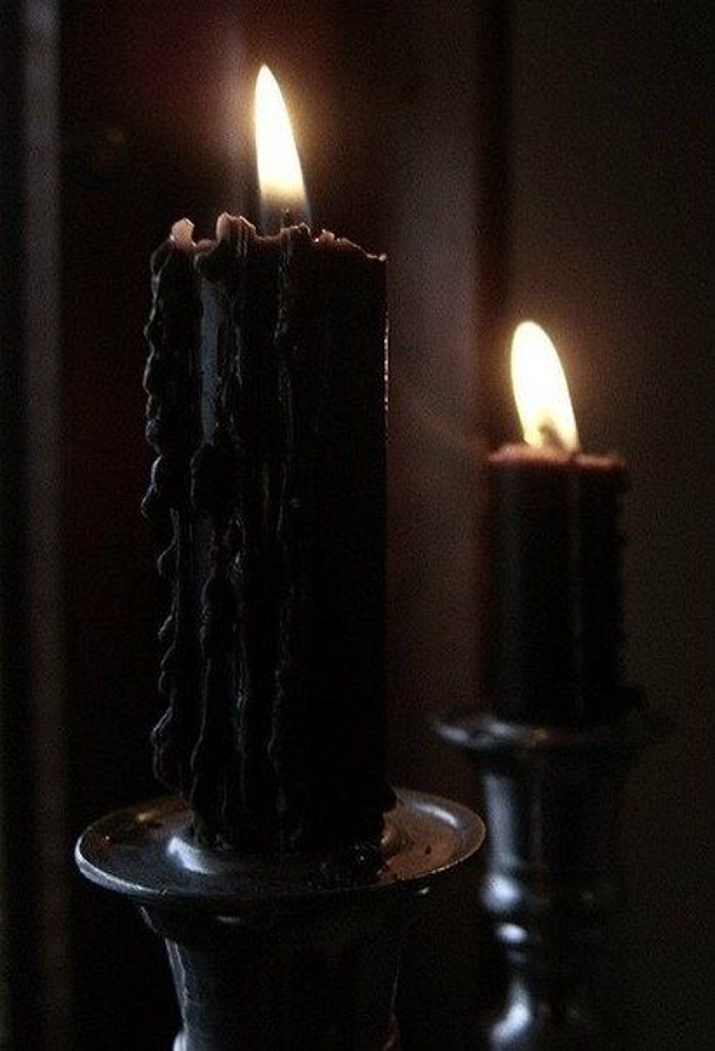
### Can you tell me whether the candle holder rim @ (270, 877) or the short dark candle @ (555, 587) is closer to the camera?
the candle holder rim

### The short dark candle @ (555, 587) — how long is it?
around 2.2 inches

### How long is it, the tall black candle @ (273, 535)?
around 3.4 inches

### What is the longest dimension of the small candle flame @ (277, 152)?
around 0.9 inches

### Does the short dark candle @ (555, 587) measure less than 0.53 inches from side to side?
nope

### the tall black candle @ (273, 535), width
around 1.1 inches

